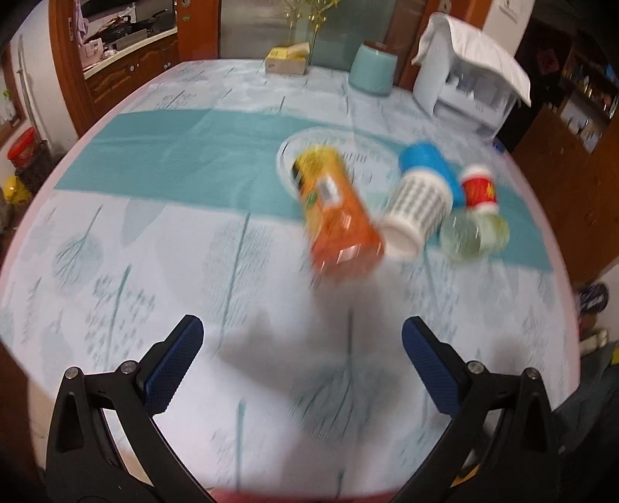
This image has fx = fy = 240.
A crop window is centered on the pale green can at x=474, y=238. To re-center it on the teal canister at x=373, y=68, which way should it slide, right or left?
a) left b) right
a
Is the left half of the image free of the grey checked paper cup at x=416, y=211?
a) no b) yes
b
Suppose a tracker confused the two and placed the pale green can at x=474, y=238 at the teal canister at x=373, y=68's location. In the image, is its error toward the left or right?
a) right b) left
b
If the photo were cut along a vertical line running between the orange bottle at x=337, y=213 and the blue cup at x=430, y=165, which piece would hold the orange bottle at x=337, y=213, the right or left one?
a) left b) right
a
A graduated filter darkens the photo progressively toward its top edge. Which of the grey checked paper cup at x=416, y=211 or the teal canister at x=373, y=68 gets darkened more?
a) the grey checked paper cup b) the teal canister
b
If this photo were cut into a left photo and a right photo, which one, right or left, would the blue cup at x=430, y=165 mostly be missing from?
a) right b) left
b
